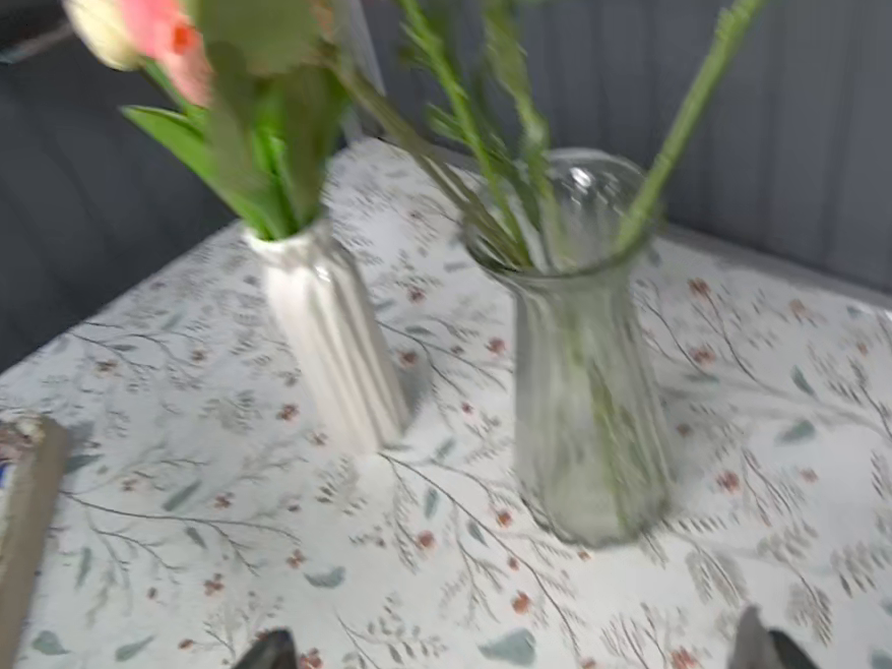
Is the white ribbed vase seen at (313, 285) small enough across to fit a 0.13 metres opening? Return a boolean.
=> True
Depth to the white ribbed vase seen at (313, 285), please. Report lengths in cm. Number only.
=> 41.5
